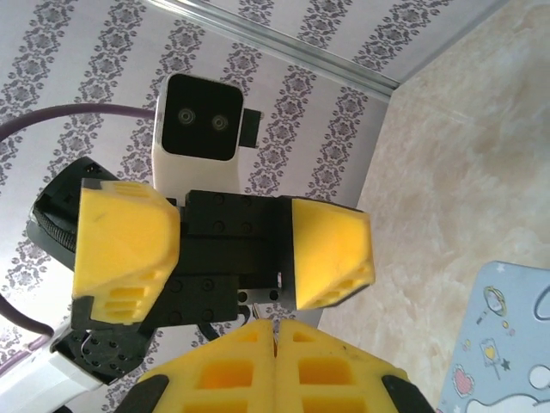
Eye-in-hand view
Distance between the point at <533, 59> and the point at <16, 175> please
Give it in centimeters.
It's about 87.8 centimetres.
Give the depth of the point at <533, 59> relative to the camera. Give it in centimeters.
It's 35.3 centimetres away.
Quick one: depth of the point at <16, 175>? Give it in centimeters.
I'd say 69.0 centimetres.
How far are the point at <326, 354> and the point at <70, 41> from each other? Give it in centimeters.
Somewhere around 87.0 centimetres.
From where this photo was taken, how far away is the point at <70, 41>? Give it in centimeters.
71.0 centimetres.
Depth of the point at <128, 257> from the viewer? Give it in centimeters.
The point at <128, 257> sits about 9.6 centimetres away.
